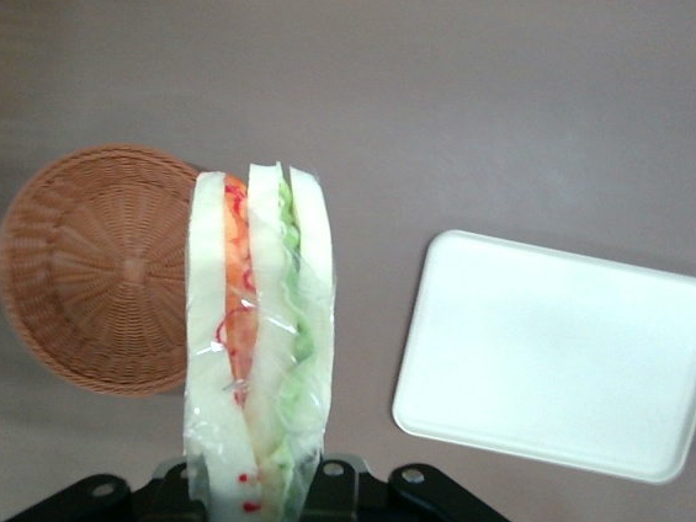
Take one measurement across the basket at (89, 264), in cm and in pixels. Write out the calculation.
Actual size ≈ 28.0 cm
Edge pixels: (86, 388), (100, 147)
Size in pixels = √((100 − 86)² + (388 − 147)²) = 241 px
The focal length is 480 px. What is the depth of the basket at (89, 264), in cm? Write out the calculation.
Distance = focal length × actual size ÷ size in pixels = 480 × 28.0 ÷ 241 = 55.8 cm
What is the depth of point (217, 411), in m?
0.115
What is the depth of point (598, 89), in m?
0.561
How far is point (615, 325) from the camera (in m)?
0.591
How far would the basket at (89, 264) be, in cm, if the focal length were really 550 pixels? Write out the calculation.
Distance = focal length × actual size ÷ size in pixels = 550 × 28.0 ÷ 241 = 63.9 cm
